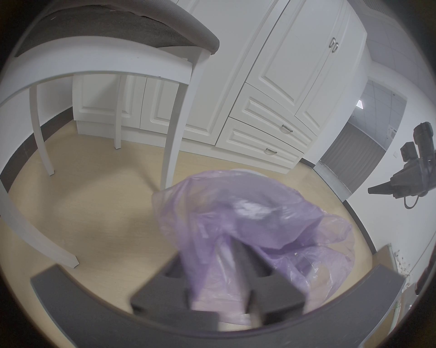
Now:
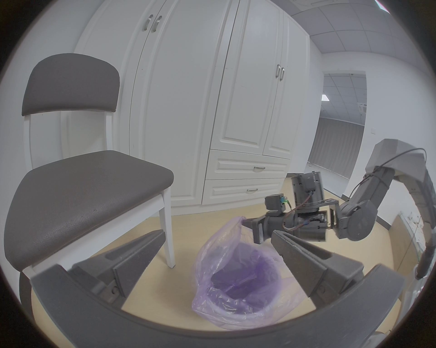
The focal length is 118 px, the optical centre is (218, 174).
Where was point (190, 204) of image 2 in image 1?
[202, 141]
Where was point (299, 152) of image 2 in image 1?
[319, 141]
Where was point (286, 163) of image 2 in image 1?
[312, 139]
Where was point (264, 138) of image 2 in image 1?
[302, 99]
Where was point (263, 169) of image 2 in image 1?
[290, 131]
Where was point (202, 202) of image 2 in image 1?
[216, 144]
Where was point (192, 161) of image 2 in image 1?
[222, 88]
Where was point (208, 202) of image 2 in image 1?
[222, 146]
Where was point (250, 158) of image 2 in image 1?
[282, 113]
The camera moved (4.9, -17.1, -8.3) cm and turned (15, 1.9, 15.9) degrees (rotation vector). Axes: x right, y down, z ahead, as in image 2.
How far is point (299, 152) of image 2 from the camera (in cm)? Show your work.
Match in image 1: (319, 141)
Lens distortion: too large to triangulate
Depth by eye ≈ 193.9 cm
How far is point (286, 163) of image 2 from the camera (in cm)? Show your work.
Match in image 1: (312, 139)
Lens distortion: too large to triangulate
Depth by eye ≈ 95.6 cm
